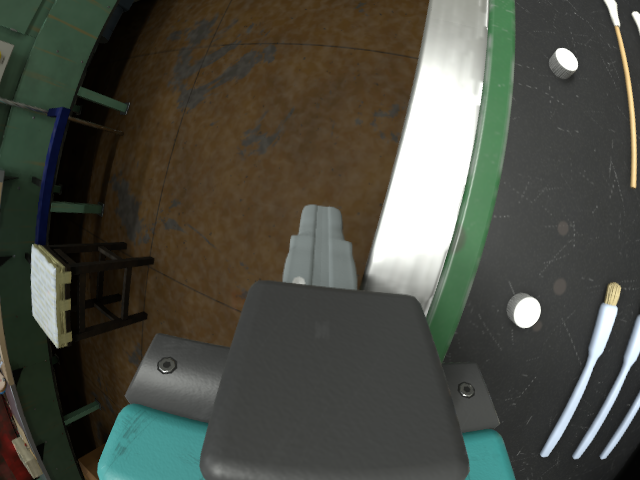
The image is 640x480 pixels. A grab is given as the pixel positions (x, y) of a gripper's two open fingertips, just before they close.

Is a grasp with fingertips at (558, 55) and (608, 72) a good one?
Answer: No

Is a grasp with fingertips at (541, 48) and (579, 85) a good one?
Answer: Yes

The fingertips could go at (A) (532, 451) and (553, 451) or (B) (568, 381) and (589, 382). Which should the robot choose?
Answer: B

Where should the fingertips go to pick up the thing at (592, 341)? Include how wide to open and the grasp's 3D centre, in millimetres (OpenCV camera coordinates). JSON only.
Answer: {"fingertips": [[568, 376], [593, 378]], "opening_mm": 31, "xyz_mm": [216, 114, 156]}

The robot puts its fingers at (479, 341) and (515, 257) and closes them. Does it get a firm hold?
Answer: No

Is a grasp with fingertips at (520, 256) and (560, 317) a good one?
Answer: No

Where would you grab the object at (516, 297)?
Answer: [[504, 333], [536, 281]]

